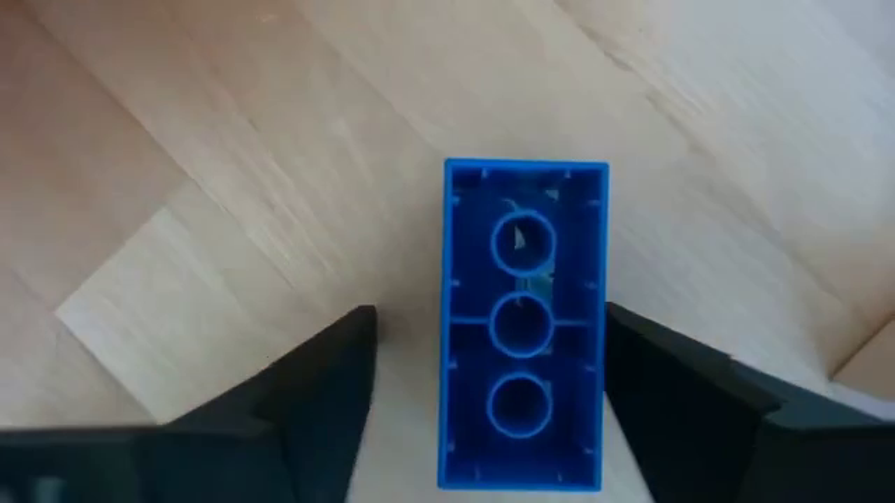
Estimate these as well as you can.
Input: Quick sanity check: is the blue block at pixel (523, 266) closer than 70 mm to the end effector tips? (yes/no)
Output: yes
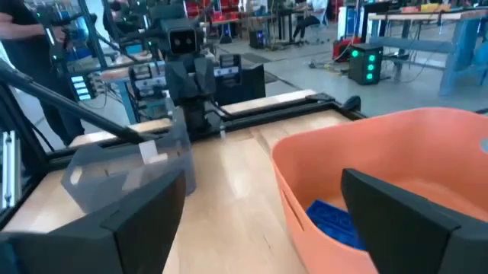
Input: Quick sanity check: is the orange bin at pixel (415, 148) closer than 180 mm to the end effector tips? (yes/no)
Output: no
